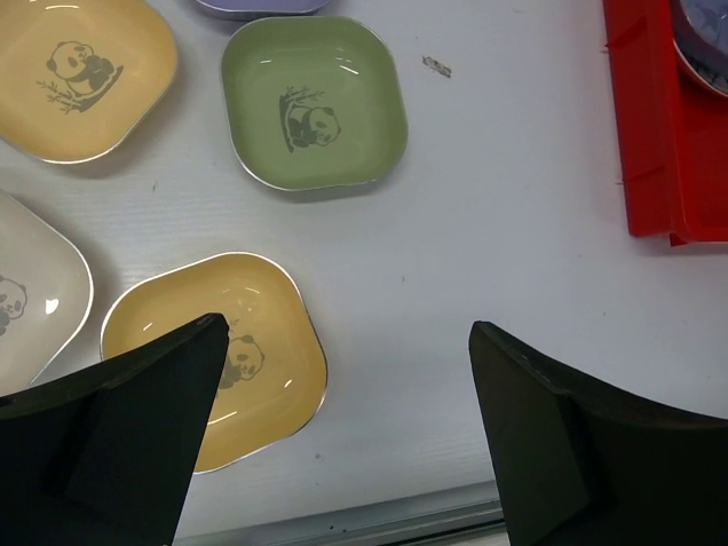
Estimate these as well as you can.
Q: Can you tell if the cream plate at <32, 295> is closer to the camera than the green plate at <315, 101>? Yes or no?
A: yes
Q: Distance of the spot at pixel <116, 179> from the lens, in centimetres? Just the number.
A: 35
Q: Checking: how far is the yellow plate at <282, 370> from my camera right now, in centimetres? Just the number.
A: 36
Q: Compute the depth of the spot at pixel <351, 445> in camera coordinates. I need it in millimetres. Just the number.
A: 369
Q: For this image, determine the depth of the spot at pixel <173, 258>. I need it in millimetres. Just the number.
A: 352
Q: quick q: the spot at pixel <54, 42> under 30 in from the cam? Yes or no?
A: yes
